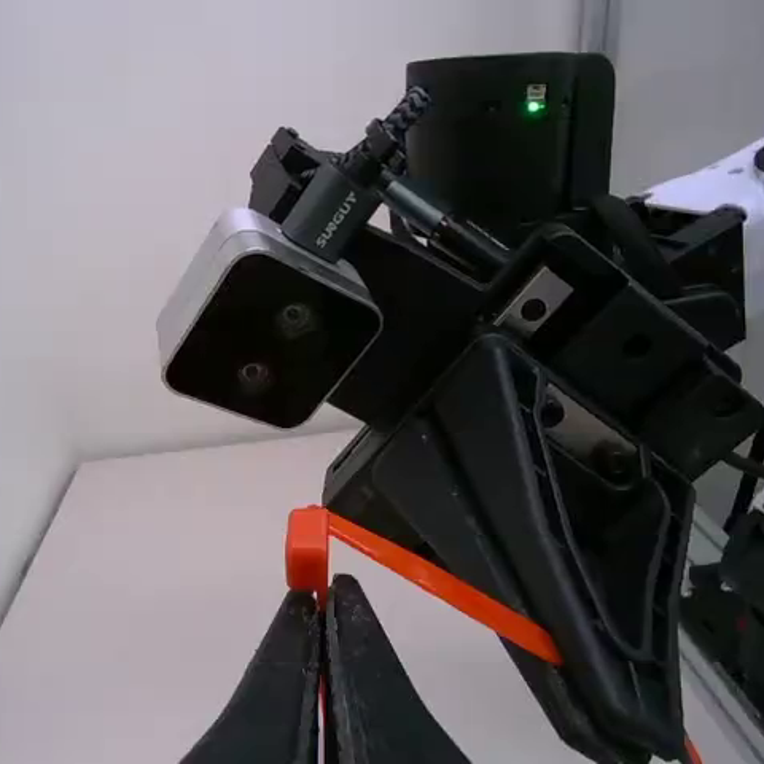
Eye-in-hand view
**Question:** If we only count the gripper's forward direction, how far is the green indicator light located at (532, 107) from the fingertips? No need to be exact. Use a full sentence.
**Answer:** The axial distance from the jaws to the green indicator light located at (532, 107) is 6 inches.

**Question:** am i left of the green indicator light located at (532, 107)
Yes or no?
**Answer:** yes

